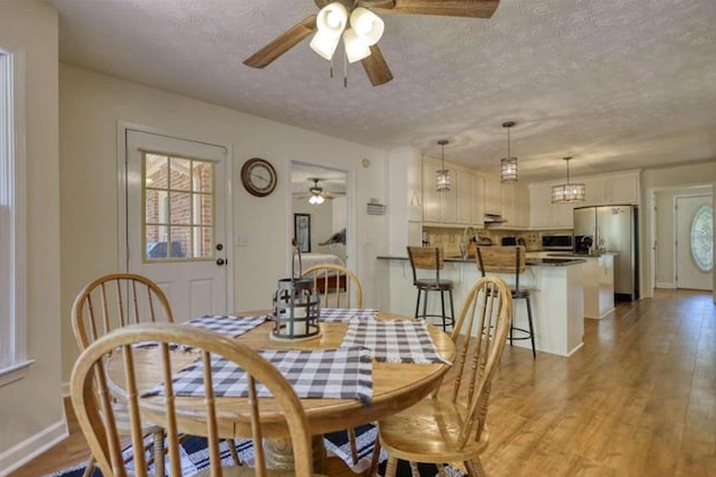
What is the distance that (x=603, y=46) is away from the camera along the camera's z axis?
2145 millimetres

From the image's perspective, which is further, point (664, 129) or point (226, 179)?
point (664, 129)

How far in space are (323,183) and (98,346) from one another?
659 cm

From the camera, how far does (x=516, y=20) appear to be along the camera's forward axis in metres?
1.90

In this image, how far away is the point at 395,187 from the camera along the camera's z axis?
4.68m

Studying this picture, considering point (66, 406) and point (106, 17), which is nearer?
point (106, 17)

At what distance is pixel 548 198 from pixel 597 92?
456 cm

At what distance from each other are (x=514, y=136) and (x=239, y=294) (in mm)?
3408

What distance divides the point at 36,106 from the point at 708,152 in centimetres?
704

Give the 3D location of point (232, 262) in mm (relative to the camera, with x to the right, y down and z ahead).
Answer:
(-1145, 221, 3183)

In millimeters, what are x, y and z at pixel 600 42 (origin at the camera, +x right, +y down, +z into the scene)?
(1445, -1169, 2098)

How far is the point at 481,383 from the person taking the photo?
109 centimetres

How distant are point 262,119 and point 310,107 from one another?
567 millimetres

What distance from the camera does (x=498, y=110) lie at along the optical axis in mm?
3217

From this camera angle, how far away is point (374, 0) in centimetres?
139

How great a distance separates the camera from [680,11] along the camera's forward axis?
5.97ft

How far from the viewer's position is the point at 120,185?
2.58 metres

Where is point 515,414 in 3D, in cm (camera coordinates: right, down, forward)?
(98, 109, 217)

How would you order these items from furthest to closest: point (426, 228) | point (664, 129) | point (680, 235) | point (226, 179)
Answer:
point (680, 235) → point (426, 228) → point (664, 129) → point (226, 179)

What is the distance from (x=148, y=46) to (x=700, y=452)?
12.4 feet

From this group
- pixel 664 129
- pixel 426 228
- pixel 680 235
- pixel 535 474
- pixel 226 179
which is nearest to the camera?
pixel 535 474

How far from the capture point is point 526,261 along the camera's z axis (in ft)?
11.5

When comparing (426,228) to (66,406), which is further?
(426,228)
